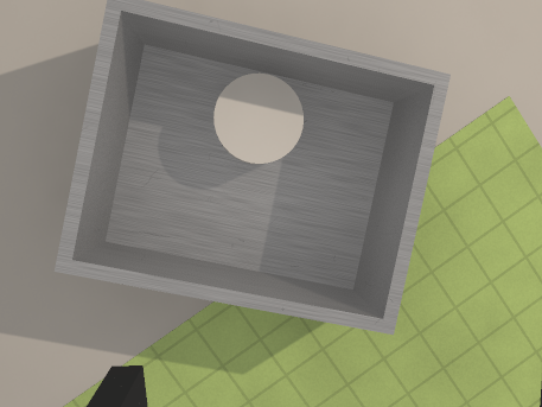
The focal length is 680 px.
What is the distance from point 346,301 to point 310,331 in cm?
4.0

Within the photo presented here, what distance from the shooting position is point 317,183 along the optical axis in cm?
24.9

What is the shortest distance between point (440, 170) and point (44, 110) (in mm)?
146

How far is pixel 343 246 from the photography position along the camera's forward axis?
250 mm

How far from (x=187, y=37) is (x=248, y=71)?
0.128ft

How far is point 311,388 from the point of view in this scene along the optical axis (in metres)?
0.255

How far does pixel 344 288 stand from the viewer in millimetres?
249

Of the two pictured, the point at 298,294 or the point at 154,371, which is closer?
the point at 298,294

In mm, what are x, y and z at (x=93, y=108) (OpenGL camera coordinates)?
(-49, 26, -193)

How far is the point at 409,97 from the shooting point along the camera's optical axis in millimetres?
225

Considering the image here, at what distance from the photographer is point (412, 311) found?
10.08 inches

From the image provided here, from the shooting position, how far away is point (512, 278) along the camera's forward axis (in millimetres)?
258

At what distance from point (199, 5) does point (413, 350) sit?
151mm

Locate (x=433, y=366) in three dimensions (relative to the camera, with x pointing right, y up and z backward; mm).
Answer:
(63, -63, -257)

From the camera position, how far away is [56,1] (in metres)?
0.244
